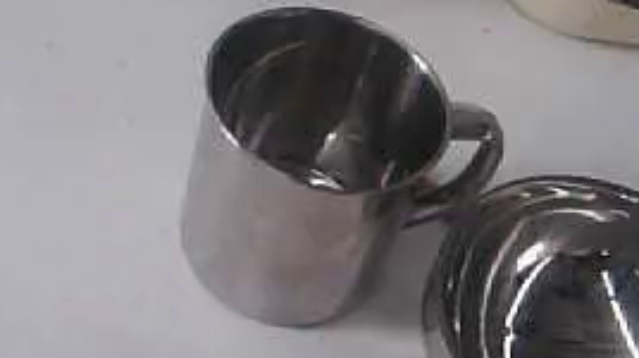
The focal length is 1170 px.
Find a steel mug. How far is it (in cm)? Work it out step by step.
Position in the image: (332, 122)
Edges: (208, 286), (407, 45)
Span in pixels = sqrt((407 - 208)^2 + (286 - 45)^2) = 313 px
Real span: about 10.7 cm
Distance from the camera = focal length * real span / span in pixels = 1170 * 10.7 / 313 = 40.0 cm
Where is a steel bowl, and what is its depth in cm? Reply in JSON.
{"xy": [571, 278], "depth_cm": 40.2}
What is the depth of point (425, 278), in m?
0.437
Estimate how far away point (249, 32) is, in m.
0.382
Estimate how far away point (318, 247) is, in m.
0.368
